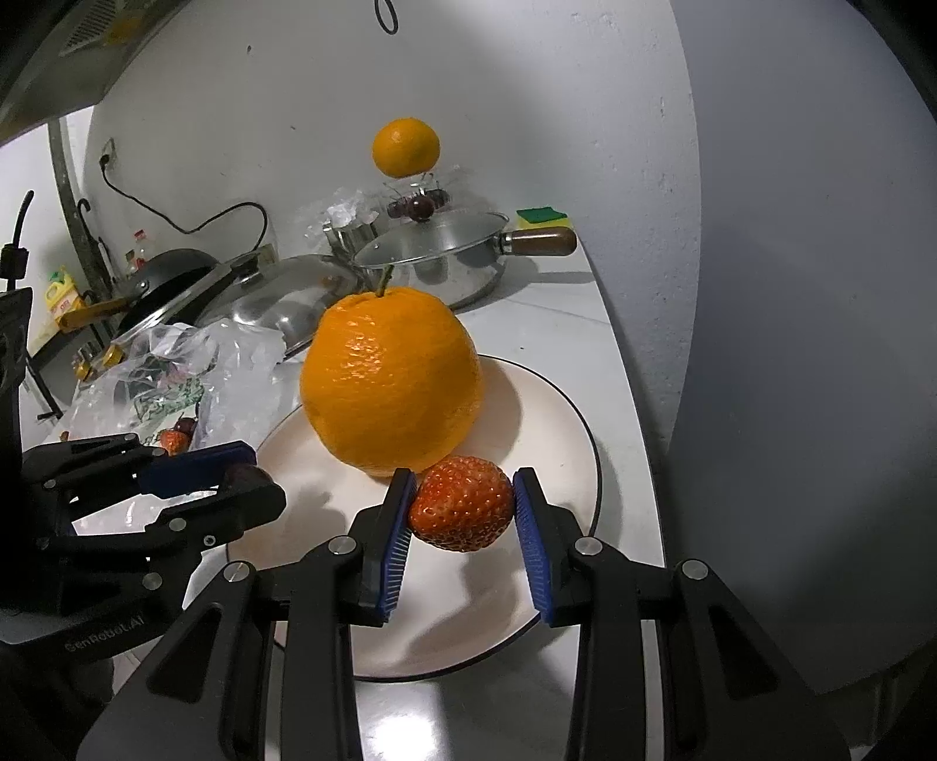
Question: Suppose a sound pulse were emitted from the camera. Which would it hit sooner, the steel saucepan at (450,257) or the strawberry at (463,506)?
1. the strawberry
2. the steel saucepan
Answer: 1.

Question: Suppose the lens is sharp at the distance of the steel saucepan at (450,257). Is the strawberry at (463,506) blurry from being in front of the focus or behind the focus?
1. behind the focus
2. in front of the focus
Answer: 2.

